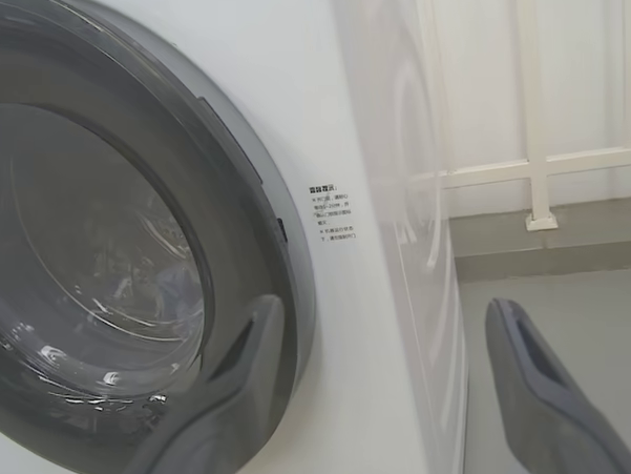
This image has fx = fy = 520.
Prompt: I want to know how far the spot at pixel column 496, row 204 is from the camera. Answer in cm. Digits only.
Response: 138.4

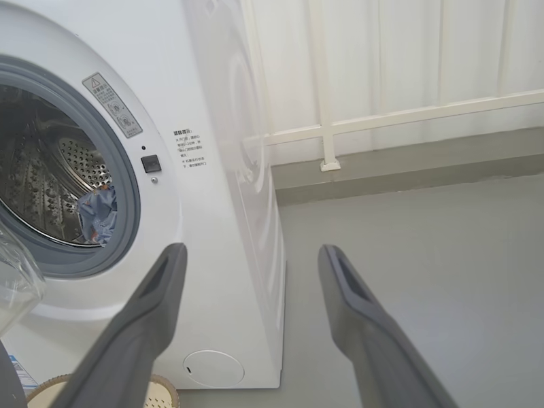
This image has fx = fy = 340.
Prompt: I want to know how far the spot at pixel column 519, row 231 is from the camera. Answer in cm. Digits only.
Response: 93.3

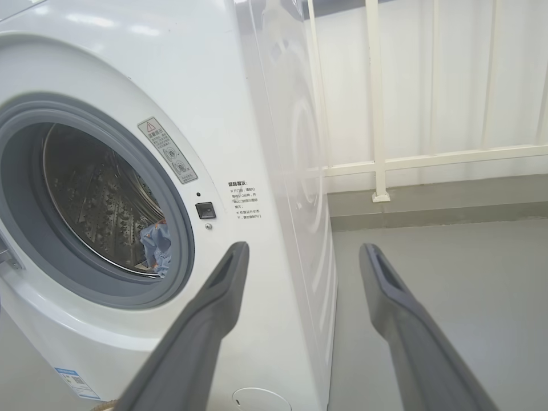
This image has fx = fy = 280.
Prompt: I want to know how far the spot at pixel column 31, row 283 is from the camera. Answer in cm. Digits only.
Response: 51.6

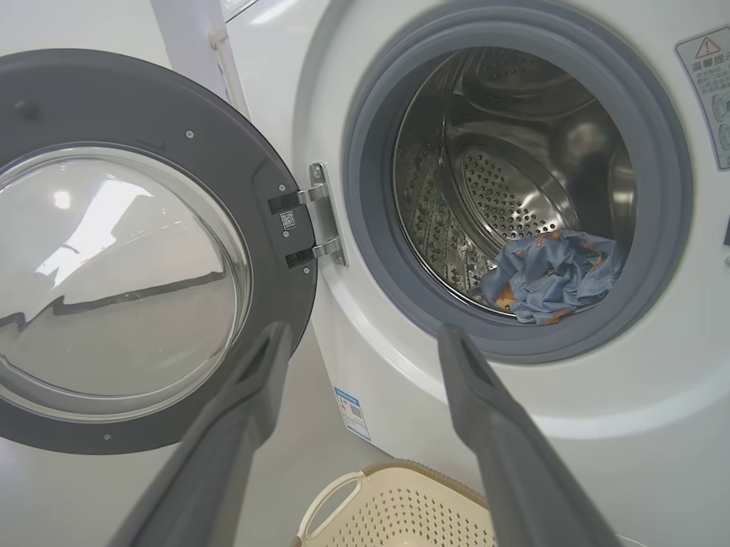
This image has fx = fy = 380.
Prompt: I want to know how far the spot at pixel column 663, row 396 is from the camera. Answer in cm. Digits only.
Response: 30.3

